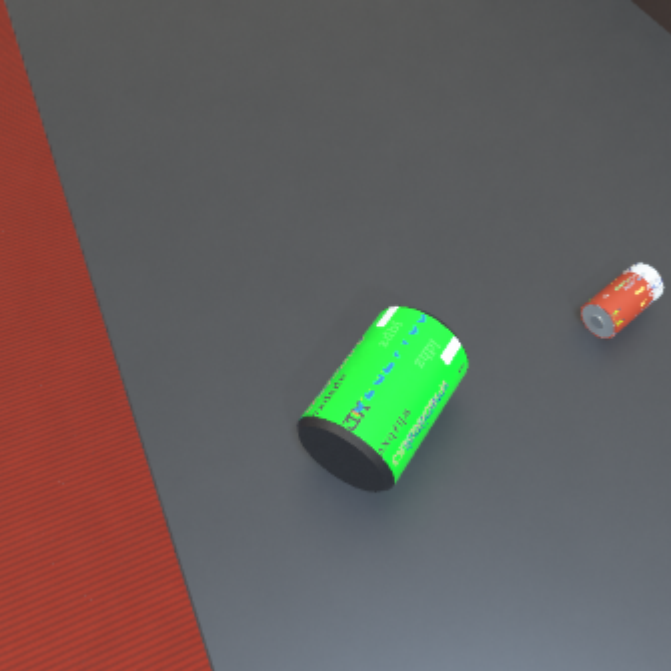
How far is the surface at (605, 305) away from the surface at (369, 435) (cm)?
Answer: 22 cm.
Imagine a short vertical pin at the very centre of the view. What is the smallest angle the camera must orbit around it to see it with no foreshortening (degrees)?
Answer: 54 degrees.
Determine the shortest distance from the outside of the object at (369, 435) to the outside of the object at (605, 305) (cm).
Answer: 12 cm.
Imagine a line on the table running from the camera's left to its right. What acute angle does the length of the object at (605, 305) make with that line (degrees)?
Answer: 39 degrees.
